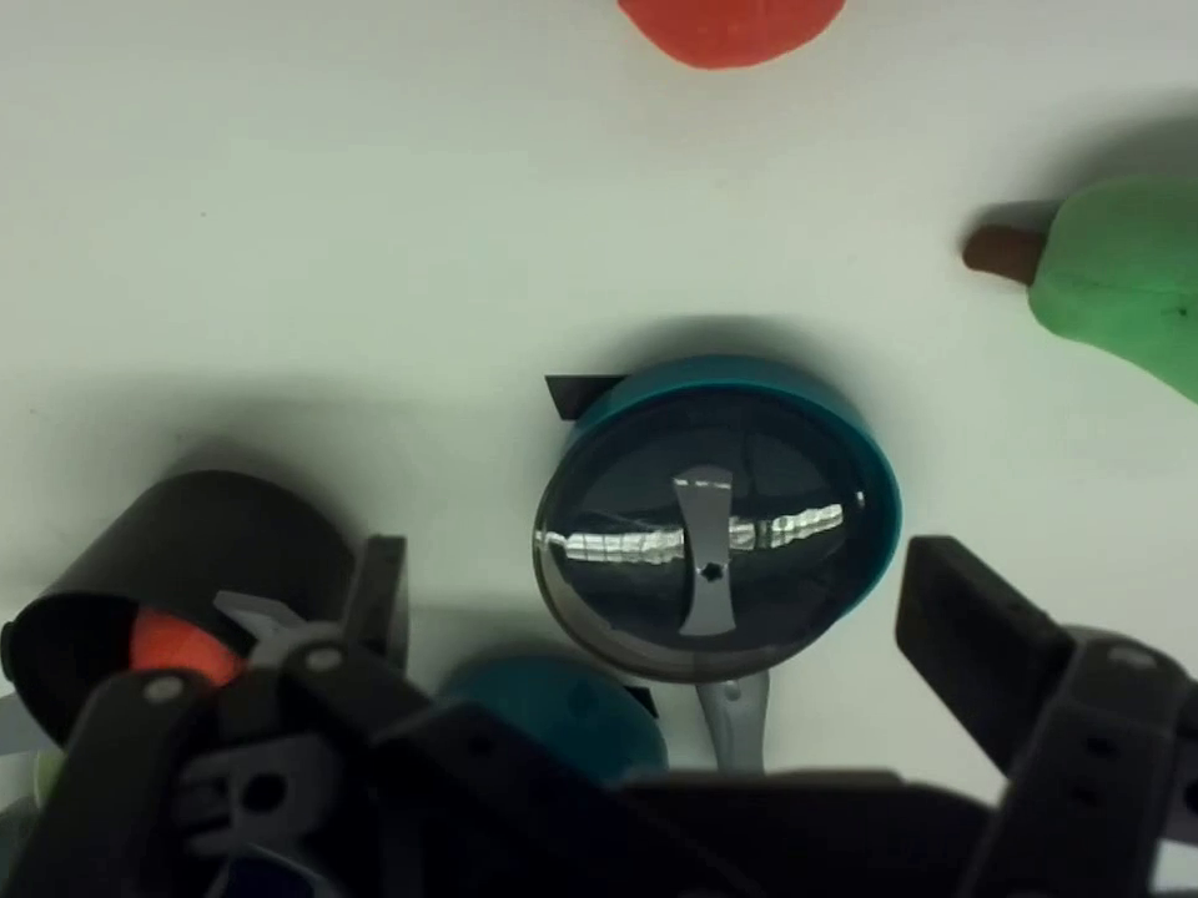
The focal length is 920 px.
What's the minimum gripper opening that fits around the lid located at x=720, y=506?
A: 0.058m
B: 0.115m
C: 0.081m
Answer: B
